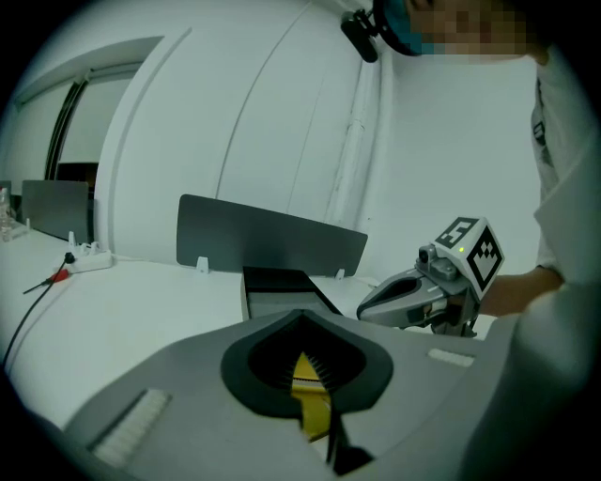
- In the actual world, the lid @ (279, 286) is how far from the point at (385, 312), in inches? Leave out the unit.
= 10.8
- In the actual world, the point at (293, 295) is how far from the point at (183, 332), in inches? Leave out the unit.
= 10.5
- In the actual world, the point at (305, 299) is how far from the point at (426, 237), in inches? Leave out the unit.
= 29.7
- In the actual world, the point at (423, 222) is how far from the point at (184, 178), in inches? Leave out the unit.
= 45.8
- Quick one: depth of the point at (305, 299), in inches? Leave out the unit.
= 14.0
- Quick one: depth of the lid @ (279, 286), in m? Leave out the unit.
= 0.360
